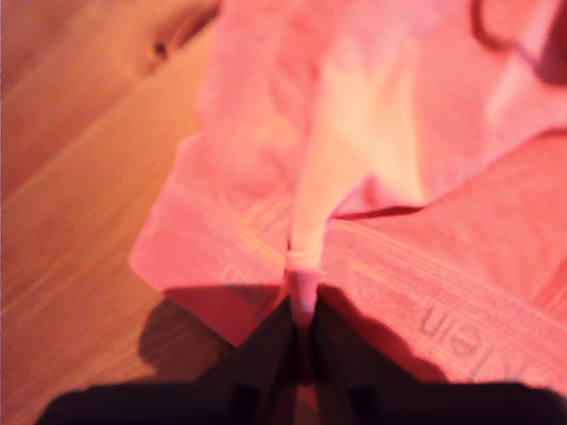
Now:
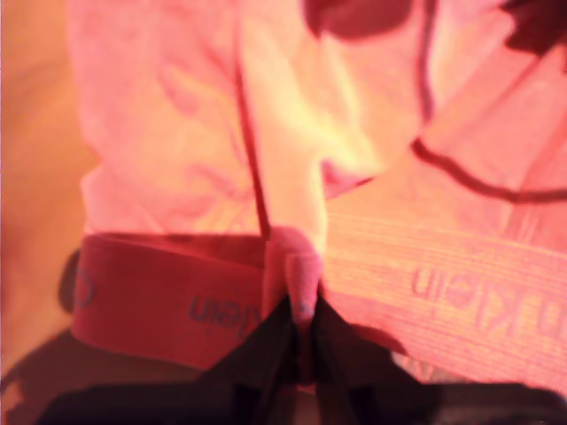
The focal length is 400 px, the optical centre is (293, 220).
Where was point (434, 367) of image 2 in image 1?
out of view
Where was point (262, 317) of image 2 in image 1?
moved
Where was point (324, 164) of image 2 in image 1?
moved
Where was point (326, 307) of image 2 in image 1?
on the gripper
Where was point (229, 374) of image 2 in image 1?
on the gripper
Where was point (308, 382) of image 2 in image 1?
on the gripper
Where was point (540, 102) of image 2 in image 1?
out of view
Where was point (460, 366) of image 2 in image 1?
out of view
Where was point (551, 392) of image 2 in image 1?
on the gripper
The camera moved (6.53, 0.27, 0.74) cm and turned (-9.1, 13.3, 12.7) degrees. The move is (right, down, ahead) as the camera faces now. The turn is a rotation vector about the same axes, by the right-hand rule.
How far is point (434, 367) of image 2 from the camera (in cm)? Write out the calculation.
Same point in image 1: out of view, so can't triangulate
Depth ≈ 12.8 cm
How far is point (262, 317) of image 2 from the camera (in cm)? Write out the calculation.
Same point in image 1: it moved, so can't triangulate
Depth ≈ 12.6 cm
